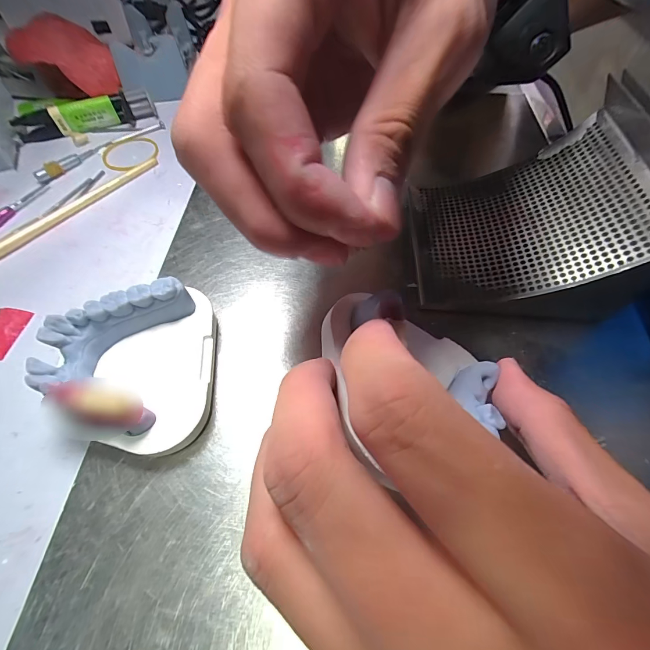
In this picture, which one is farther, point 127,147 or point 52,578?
point 127,147

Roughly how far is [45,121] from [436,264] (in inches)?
12.06

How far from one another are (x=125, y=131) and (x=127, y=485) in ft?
0.890

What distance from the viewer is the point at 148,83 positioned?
0.285 meters

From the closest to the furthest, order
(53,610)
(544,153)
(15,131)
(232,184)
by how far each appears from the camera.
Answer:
(232,184) < (53,610) < (544,153) < (15,131)

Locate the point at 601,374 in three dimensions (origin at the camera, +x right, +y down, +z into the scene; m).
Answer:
(0.169, 0.030, 0.207)

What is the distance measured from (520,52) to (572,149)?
6.2 centimetres

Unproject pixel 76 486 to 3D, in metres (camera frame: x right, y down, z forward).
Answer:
(-0.100, 0.065, 0.137)

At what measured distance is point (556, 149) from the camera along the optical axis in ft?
0.631

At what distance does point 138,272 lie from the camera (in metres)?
0.197

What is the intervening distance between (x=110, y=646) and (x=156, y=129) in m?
0.317

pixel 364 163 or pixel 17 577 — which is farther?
pixel 17 577

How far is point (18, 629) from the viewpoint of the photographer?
0.113 m

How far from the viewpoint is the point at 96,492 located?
13.6 cm

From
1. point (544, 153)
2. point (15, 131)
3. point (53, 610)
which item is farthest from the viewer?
point (15, 131)

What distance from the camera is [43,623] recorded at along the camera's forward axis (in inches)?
4.51

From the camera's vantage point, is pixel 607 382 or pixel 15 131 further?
pixel 15 131

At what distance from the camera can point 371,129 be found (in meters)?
0.092

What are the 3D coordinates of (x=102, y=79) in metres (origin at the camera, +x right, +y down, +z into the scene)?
(-0.191, -0.211, 0.291)

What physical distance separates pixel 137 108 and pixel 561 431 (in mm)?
354

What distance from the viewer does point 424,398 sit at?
0.063 m

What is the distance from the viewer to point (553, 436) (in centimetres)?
10.6

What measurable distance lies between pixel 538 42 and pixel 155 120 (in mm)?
274
